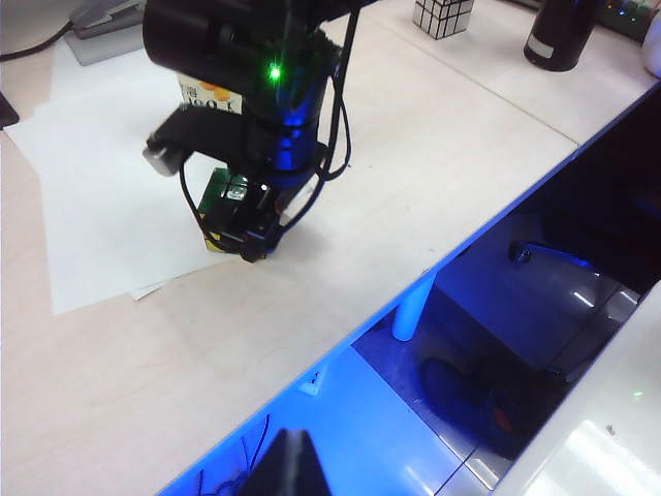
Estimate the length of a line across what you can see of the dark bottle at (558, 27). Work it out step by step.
Actual size ≈ 7.2 cm
Edge pixels: (536, 18), (587, 40)
Apparent size = √((587 − 536)² + (40 − 18)²) = 56 px
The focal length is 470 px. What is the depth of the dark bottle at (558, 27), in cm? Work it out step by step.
Depth = focal length × actual size ÷ apparent size = 470 × 7.2 ÷ 56 = 60.4 cm
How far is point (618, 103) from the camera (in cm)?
60.7
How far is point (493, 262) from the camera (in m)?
1.407
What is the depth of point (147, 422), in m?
0.360
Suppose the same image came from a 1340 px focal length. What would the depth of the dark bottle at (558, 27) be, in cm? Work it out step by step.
Depth = focal length × actual size ÷ apparent size = 1340 × 7.2 ÷ 56 = 172.3 cm
